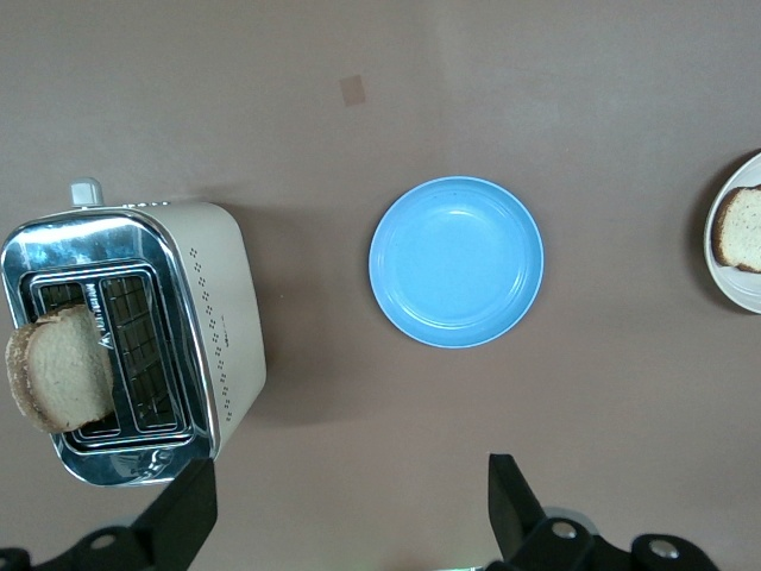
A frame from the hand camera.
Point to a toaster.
(178, 321)

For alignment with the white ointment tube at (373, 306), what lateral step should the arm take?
No white ointment tube in this image

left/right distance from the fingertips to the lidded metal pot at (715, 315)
Not found

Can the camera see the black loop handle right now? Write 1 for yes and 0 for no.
0

